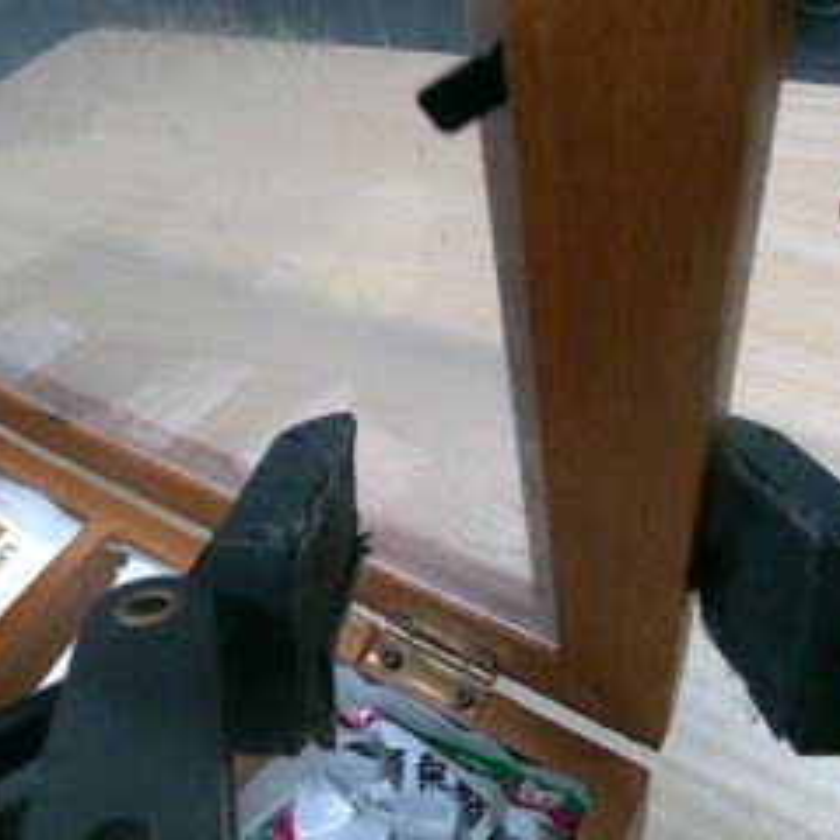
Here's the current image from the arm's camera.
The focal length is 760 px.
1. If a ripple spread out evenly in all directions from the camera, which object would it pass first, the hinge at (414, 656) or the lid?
The lid.
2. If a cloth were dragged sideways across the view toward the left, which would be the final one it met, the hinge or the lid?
The lid.
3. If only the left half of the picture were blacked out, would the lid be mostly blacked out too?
Yes.
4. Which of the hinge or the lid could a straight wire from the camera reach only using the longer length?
The hinge.
